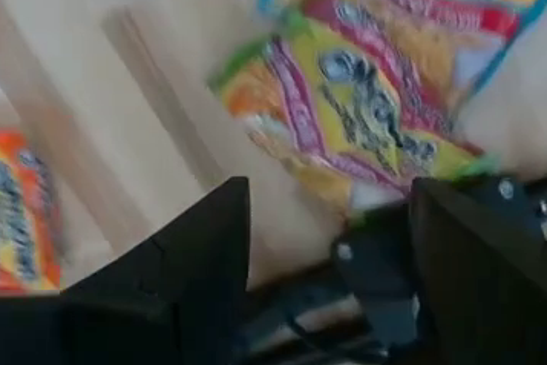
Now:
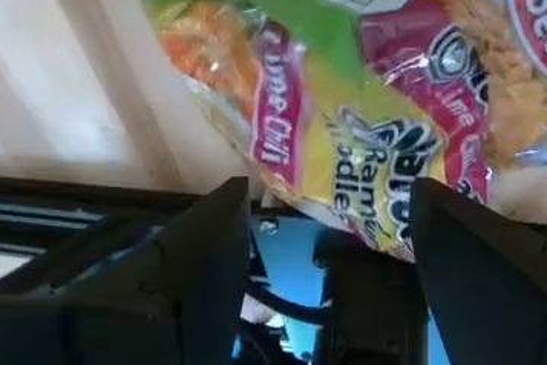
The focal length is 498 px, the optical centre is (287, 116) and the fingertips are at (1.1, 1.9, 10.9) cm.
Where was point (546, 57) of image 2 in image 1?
[417, 13]
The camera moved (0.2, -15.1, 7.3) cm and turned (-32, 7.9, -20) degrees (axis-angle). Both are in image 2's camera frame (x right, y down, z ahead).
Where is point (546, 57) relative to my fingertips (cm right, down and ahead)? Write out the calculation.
Match in image 1: (417, 13)
Lens distortion: small
With the camera's turn undone = (417, 13) rotated by (32, -7.9, 20) degrees = (465, -278)
Parallax in y = -278 - 57 = -335 px
Pixels from centre = -278 - 116 = -394 px
Depth = (focal length * move down - pixels from centre * move ahead) / parallax = (498 * (-15.1) - (-394) * 7.3) / (-335) = (-7519.8 - (-2876.2)) / (-335) = -4643.6 / (-335) = 13.9 cm
Right of the camera = (x - centre x) * depth / focal length = (546 - 287) * 13.9 / 498 = 7.2 cm
Down from the camera = (y - centre y) * depth / focal length = (57 - 116) * 13.9 / 498 = -1.6 cm
Offset = (right, down, depth) - fingertips = (7.2, -1.6, 13.9) - (1.1, 1.9, 10.9) = (6.1, -3.5, 3.0) cm
Between the fingers? no
